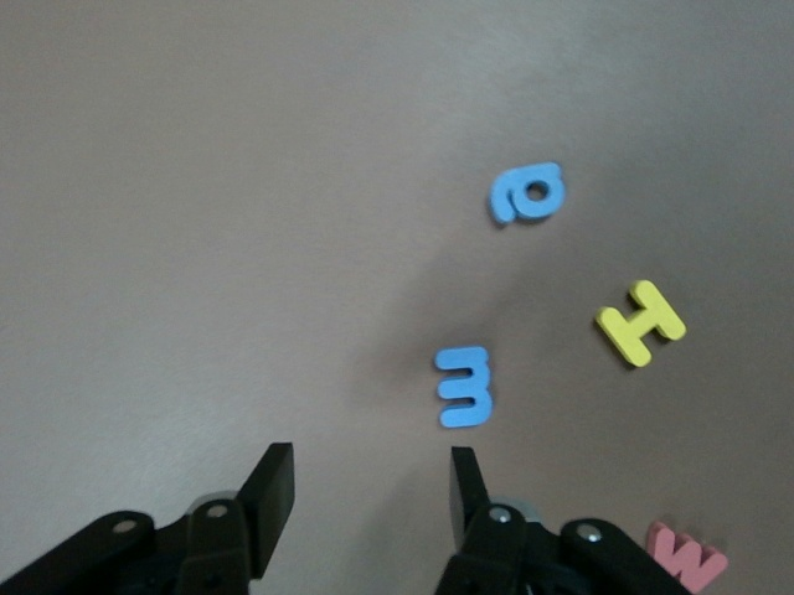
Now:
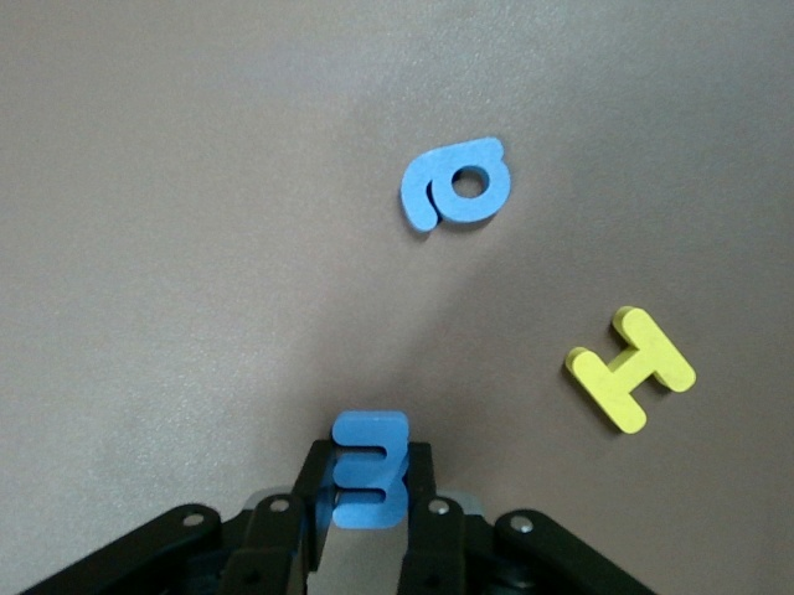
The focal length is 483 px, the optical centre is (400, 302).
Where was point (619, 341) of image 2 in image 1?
[633, 304]
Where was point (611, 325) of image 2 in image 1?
[627, 292]
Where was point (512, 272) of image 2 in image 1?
[562, 253]
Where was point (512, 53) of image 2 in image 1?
[567, 108]
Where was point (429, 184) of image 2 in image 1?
[510, 191]
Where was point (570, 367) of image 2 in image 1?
[598, 319]
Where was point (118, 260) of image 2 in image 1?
[297, 234]
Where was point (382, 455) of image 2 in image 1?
[471, 374]
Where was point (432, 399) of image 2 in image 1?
[503, 338]
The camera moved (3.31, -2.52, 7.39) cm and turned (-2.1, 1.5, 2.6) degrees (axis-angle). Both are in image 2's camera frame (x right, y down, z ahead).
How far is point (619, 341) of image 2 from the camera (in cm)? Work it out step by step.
Same point in image 1: (633, 304)
Lens distortion: small
Without the rotation = (633, 304) rotated by (2.1, -1.5, -2.6) degrees = (617, 276)
Shift in y = 276 - 341 = -65 px
Pixels from centre = 276 - 302 = -26 px
Depth = (focal length · move down - pixels from centre · move ahead) / shift = (483 · (-2.52) - (-26) · 7.39) / (-65) = (-1217.16 - (-192.14)) / (-65) = -1025.02 / (-65) = 15.8 cm
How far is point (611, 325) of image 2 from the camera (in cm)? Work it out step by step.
Same point in image 1: (627, 292)
Lens distortion: small
Without the rotation = (627, 292) rotated by (2.1, -1.5, -2.6) degrees = (611, 265)
Shift in y = 265 - 325 = -60 px
Pixels from centre = 265 - 302 = -37 px
Depth = (focal length · move down - pixels from centre · move ahead) / shift = (483 · (-2.52) - (-37) · 7.39) / (-60) = (-1217.16 - (-273.43)) / (-60) = -943.73 / (-60) = 15.7 cm
